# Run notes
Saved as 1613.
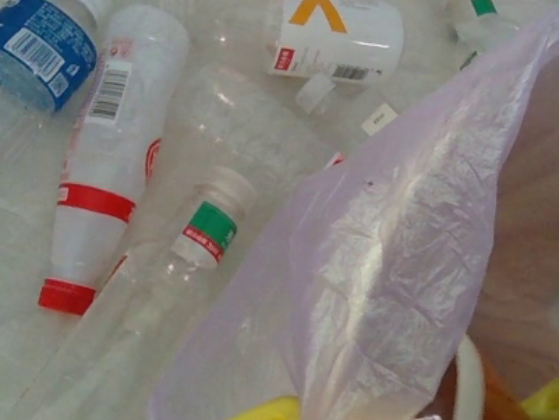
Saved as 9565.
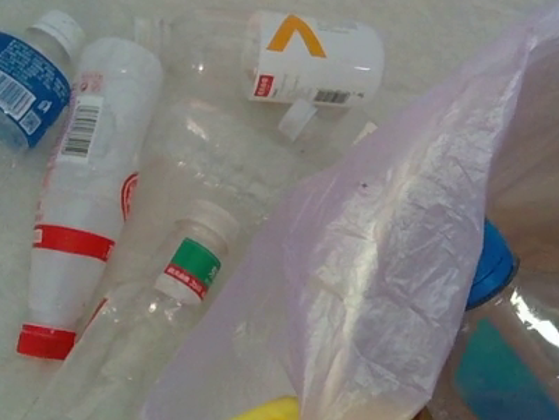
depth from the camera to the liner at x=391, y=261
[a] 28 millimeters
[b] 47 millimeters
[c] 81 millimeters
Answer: c
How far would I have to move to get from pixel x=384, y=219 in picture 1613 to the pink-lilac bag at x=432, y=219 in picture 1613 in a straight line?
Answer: 7 millimeters
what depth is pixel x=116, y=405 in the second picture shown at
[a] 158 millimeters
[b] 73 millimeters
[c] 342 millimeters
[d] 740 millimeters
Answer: c
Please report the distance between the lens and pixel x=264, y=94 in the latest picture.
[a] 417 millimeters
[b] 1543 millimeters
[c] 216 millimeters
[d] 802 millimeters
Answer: a
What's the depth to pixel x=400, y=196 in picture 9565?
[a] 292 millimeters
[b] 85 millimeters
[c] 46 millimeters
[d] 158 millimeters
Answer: b
